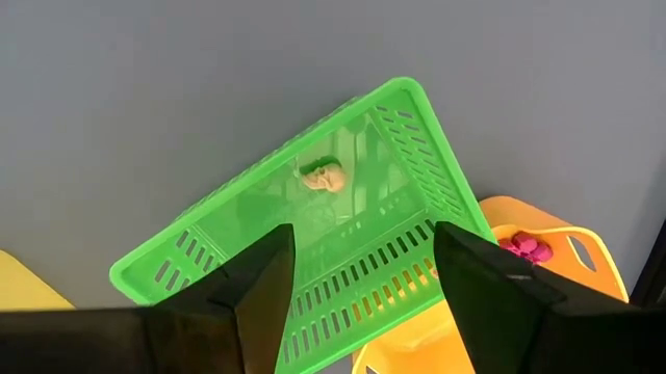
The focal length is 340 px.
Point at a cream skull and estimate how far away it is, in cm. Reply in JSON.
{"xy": [324, 177], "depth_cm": 18.4}
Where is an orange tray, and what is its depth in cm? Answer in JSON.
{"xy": [567, 255], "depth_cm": 21.5}
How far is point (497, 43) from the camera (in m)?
0.182
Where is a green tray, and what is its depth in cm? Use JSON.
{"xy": [261, 222], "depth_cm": 20.4}
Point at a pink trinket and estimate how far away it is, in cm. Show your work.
Position in the image: (526, 246)
Edge pixels: (510, 238), (550, 257)
Size in pixels = √((550 − 510)² + (257 − 238)²) = 44 px
Physical size ≈ 2.8 cm
Depth = focal length × physical size / size in pixels = 340 × 2.8 / 44 = 21.6 cm
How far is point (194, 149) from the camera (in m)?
0.182
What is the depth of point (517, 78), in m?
0.191
